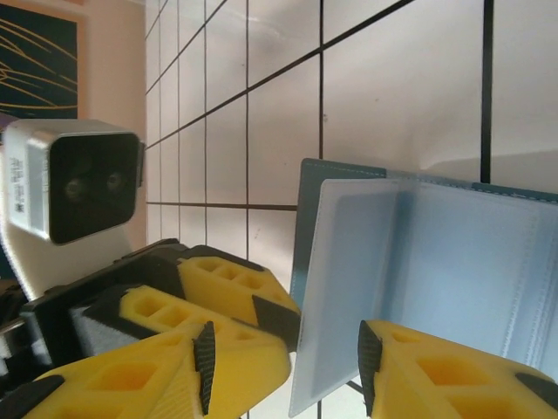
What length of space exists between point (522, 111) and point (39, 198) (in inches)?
6.73

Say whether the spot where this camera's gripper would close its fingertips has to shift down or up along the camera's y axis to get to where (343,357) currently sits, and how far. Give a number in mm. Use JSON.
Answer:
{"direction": "down", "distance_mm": 29}

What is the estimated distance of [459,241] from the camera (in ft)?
0.436

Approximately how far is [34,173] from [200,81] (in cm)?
31.2

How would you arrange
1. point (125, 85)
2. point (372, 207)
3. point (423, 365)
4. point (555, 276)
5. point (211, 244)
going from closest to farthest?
point (423, 365), point (555, 276), point (372, 207), point (211, 244), point (125, 85)

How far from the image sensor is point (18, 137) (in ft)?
0.375

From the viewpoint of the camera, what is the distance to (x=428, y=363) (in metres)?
0.069

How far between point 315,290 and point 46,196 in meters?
0.099

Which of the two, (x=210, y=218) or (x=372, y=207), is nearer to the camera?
(x=372, y=207)

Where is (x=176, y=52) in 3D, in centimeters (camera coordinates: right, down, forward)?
(-14.0, -22.0, 46.9)

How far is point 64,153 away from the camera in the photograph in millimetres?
114

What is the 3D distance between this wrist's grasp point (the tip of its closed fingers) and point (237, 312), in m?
0.054

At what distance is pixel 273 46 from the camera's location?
10.26 inches

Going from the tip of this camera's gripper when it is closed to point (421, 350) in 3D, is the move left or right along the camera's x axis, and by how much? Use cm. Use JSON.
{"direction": "right", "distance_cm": 2.8}

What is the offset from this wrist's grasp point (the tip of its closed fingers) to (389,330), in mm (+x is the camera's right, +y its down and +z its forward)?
(24, -6, -11)

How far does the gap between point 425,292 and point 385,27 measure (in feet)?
0.426

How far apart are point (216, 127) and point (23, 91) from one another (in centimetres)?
46.0

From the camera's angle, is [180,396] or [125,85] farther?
[125,85]

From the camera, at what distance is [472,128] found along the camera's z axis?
0.137 meters

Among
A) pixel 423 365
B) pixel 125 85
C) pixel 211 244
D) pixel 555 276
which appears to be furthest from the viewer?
pixel 125 85

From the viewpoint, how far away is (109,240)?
0.518ft

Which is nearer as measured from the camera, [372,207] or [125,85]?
[372,207]

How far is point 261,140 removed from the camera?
27.7cm

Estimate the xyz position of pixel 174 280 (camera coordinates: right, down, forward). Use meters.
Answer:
(-0.047, 0.031, 0.156)

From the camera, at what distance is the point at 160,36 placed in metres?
0.538

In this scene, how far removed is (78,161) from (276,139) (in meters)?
0.159

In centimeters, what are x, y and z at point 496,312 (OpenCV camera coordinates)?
(7.7, 3.5, 12.0)
